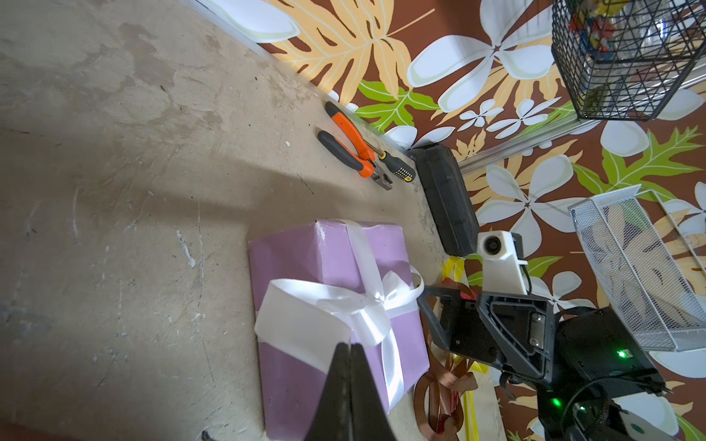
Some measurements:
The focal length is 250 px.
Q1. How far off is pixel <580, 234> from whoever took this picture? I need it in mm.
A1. Around 521 mm.

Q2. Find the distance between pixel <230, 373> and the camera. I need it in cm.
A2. Roughly 17.3 cm.

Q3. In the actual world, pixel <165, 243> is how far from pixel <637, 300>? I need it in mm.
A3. It comes to 785 mm.

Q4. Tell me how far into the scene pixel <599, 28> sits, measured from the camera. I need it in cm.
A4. I'd estimate 20.1 cm.

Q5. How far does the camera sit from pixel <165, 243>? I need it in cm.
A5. Depth: 16.4 cm.

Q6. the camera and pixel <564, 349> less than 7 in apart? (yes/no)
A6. no

